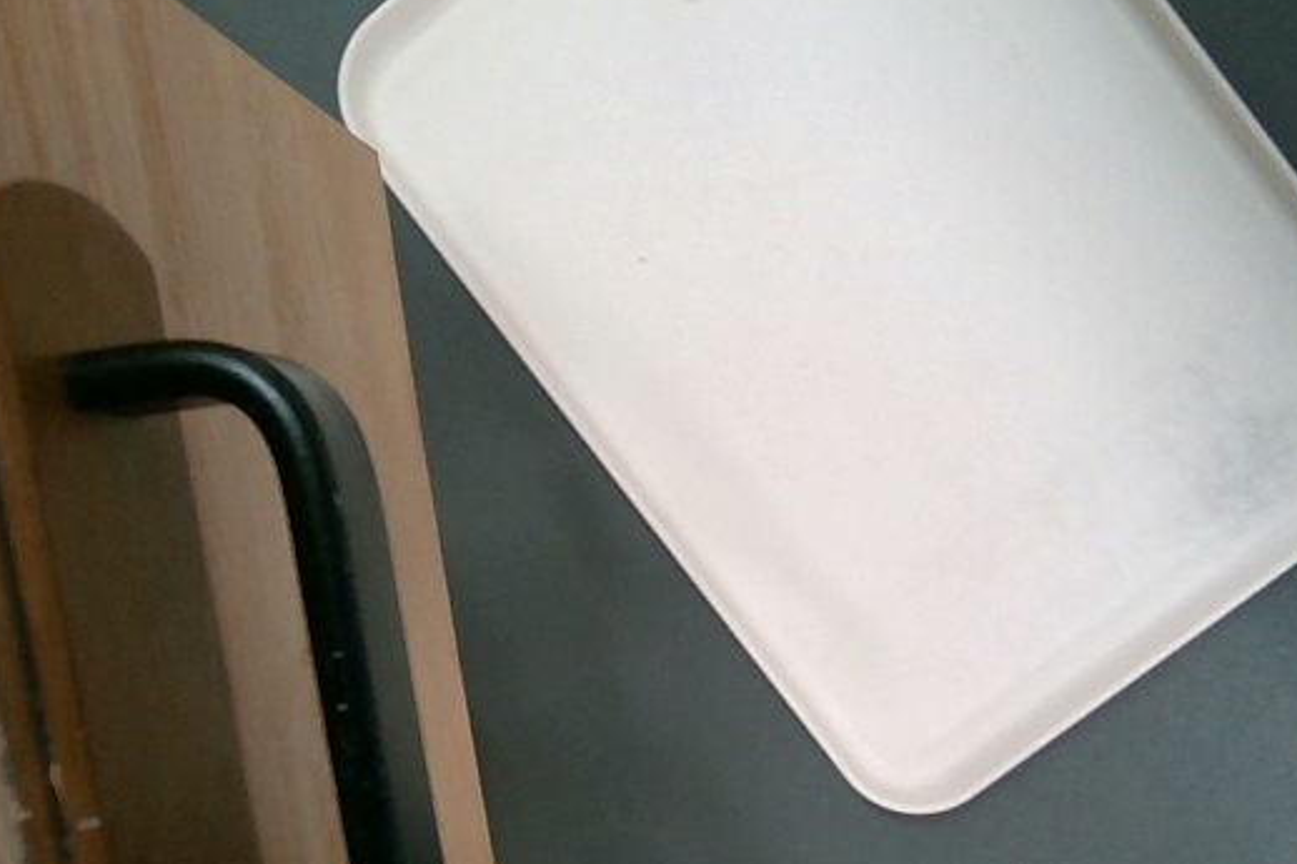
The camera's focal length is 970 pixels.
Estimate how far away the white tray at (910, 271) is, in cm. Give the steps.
Actual size ≈ 27.0 cm
Edges: (602, 459), (1181, 25)
Size in pixels = √((1181 − 602)² + (459 − 25)²) = 724 px
Depth = focal length × actual size ÷ size in pixels = 970 × 27.0 ÷ 724 = 36.2 cm
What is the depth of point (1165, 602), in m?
0.373
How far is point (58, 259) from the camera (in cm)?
12.2
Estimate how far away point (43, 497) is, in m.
0.112
